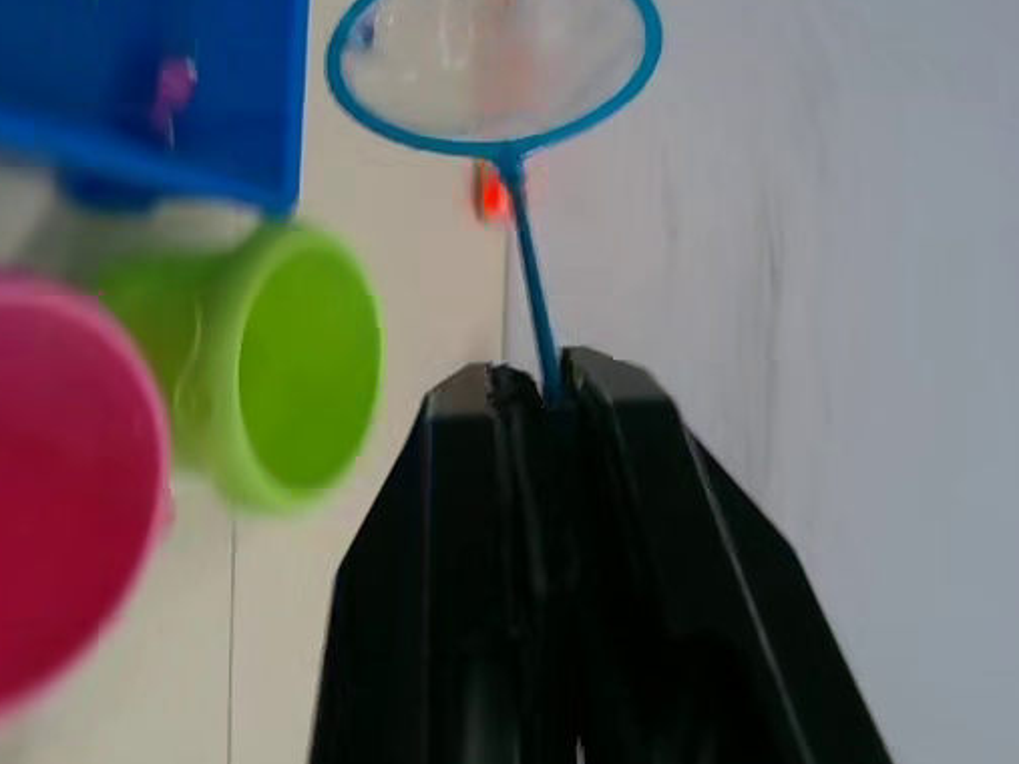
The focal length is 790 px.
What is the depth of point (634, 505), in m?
0.06
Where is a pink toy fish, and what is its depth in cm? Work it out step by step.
Pixel: (177, 75)
Opposite edges: (165, 140), (181, 57)
Size in pixels = sqrt((181 - 165)^2 + (140 - 57)^2) = 85 px
True size: about 3.6 cm
Depth = focal length * true size / size in pixels = 790 * 3.6 / 85 = 33.5 cm
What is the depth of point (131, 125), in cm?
31.2
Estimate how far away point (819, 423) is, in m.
0.69
